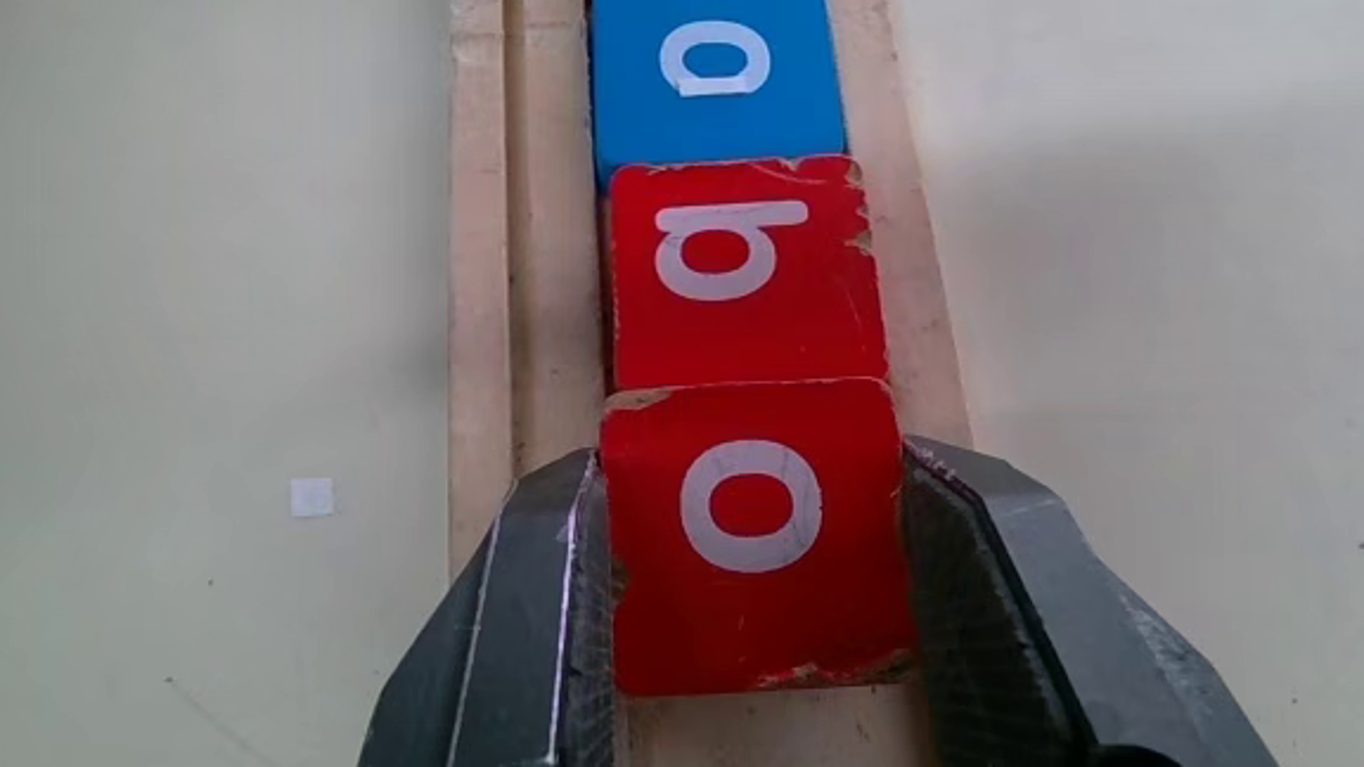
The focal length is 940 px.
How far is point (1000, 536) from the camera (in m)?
0.073
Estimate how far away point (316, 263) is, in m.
0.124
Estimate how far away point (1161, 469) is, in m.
0.117
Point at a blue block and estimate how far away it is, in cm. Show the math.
Location: (687, 41)
Edges: (593, 79), (833, 50)
Size in the image = √((833 - 593)² + (79 - 50)²) = 242 px
Physical size ≈ 3.2 cm
Depth = focal length × physical size / size in the image = 940 × 3.2 / 242 = 12.4 cm
